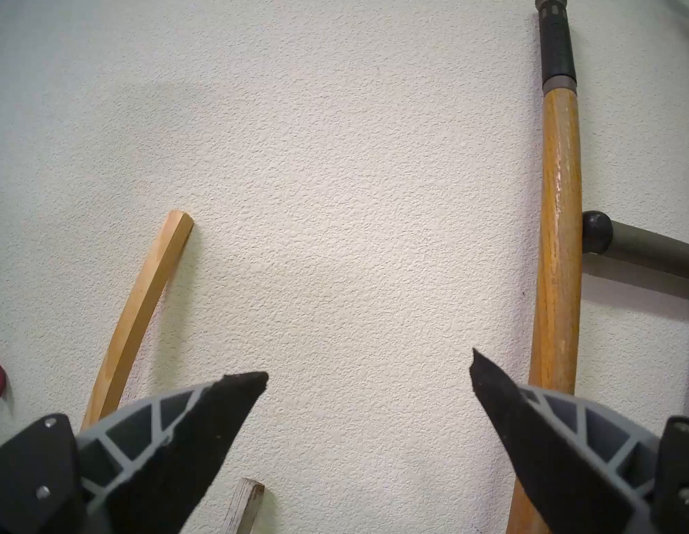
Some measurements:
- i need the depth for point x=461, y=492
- Roughly 11 in.
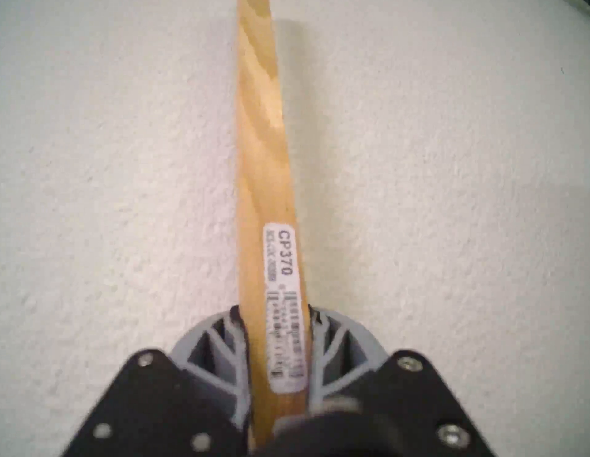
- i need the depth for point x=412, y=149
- Roughly 8 in.
